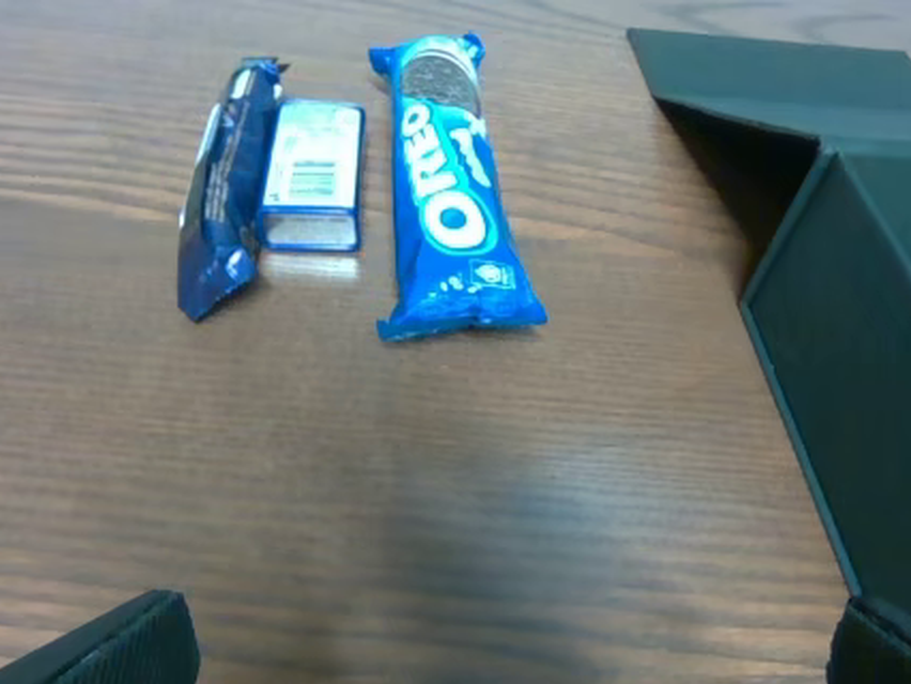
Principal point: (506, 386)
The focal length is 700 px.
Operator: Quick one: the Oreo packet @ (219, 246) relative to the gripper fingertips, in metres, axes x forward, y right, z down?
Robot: (0.151, -0.102, -0.083)
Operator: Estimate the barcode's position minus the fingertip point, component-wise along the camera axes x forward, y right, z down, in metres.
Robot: (0.189, -0.078, -0.121)
